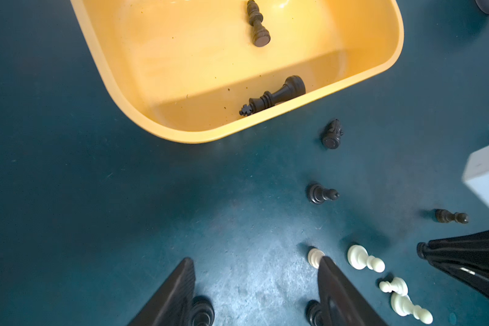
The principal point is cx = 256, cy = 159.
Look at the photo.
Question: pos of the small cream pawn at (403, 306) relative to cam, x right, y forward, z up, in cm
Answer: (14.8, 20.5, -14.0)

